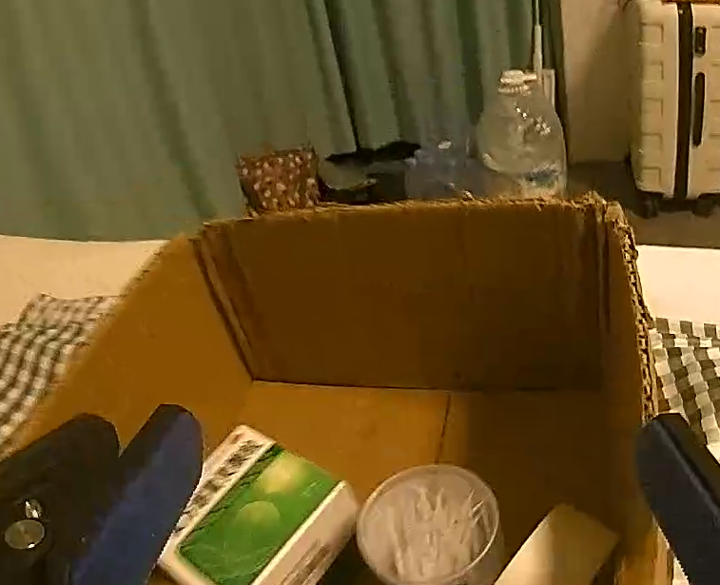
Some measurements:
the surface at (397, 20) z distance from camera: 1943 mm.
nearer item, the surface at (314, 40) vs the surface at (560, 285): The surface at (560, 285).
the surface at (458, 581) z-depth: 220 mm.
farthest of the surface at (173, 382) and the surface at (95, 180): The surface at (95, 180).
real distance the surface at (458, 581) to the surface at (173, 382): 219 mm.
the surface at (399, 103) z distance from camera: 2159 mm.
